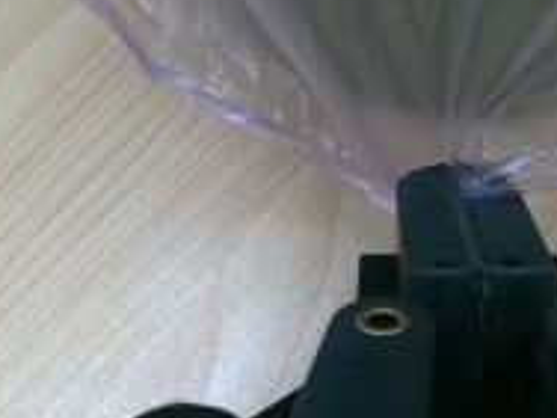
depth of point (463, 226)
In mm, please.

92

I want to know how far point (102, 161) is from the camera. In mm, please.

173

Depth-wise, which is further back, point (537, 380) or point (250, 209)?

point (250, 209)

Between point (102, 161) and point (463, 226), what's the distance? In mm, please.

108

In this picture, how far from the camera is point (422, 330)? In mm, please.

73

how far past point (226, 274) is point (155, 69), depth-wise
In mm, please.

24

